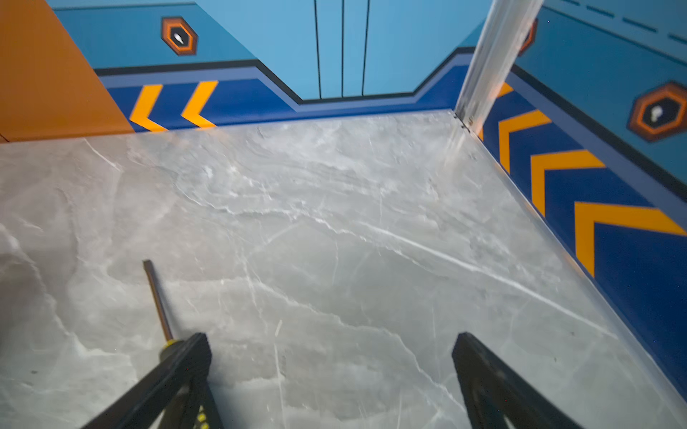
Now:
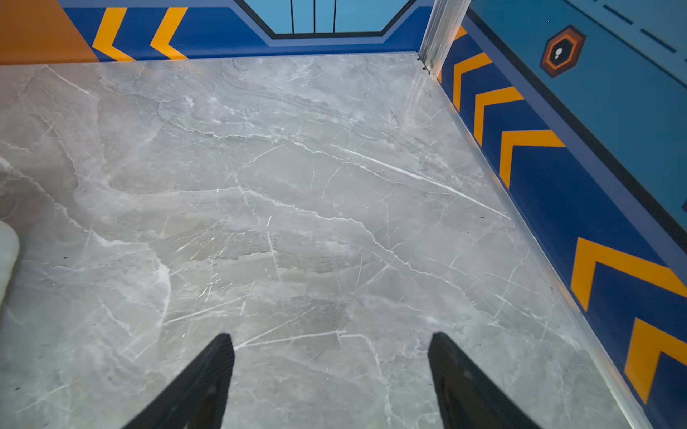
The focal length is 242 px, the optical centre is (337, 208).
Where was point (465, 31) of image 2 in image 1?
[511, 88]
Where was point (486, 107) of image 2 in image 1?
[548, 172]
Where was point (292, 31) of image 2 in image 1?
[319, 96]
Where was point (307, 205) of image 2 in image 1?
[328, 306]
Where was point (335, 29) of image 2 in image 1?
[364, 92]
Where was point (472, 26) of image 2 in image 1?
[520, 83]
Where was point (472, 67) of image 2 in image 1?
[523, 125]
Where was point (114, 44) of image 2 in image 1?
[149, 116]
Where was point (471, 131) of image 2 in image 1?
[528, 197]
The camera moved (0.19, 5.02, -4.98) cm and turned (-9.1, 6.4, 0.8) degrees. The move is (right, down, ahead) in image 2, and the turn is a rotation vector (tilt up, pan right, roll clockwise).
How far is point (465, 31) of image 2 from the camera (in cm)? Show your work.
Same point in image 1: (511, 88)
Lens distortion: small, but non-square pixels can throw off triangulation
Depth ≈ 40.5 cm
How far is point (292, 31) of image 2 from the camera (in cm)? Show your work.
Same point in image 1: (319, 96)
Lens distortion: small, but non-square pixels can throw off triangulation
Depth ≈ 41.8 cm
